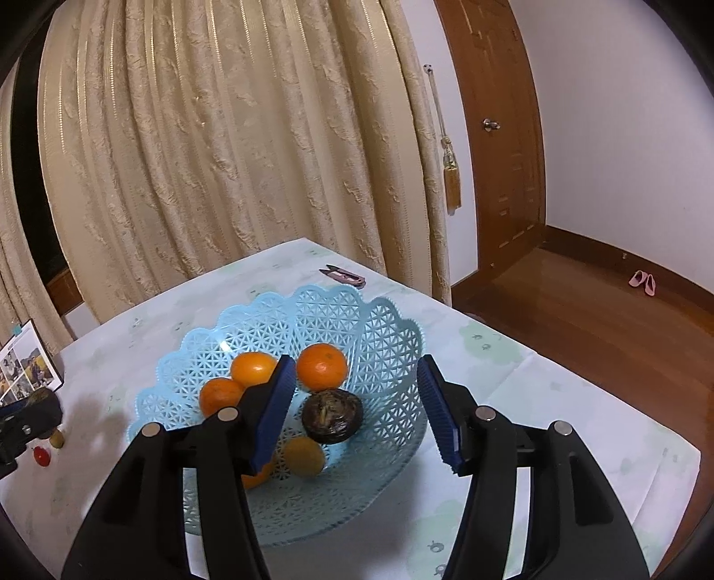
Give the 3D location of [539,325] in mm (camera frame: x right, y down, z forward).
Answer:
(977, 169, 1199)

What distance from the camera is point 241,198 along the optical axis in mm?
608

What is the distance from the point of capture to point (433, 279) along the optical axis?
102.5 cm

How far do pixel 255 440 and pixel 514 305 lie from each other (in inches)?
63.80

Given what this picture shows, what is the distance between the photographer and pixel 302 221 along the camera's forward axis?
80.0 centimetres

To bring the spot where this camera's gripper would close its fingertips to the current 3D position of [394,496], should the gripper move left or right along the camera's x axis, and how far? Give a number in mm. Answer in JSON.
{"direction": "right", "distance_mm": 22}

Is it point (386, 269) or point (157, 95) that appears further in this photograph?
point (386, 269)

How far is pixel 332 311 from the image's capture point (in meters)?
0.236

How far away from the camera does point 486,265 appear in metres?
1.490

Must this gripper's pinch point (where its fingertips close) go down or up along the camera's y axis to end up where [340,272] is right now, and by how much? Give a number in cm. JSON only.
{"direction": "up", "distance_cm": 6.5}

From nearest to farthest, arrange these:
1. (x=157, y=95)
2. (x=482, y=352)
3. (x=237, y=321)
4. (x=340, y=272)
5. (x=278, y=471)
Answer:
(x=278, y=471) → (x=482, y=352) → (x=237, y=321) → (x=340, y=272) → (x=157, y=95)

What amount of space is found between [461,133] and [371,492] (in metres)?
1.370

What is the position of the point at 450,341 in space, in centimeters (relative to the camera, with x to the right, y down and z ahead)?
(8.4, 4.2, 22.6)

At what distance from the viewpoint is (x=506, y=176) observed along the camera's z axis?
1.353m

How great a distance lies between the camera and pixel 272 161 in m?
0.702

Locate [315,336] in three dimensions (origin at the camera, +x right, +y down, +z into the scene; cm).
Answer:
(-3.4, 3.8, 23.9)

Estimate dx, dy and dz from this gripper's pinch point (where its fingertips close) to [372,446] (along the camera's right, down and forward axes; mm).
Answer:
(10, 54, 15)

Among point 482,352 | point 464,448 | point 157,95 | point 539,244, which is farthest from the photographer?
point 539,244

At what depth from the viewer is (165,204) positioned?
1.655 feet

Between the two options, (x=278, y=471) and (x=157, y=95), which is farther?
(x=157, y=95)

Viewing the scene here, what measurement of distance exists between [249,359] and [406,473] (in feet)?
0.466

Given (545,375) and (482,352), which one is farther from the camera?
(482,352)

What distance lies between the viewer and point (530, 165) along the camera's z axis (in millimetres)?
1472

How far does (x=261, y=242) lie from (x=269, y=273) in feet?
1.011

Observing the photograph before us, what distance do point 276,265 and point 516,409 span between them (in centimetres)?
41.9

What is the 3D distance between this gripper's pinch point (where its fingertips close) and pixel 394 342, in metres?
0.064

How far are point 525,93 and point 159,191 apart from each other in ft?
7.014
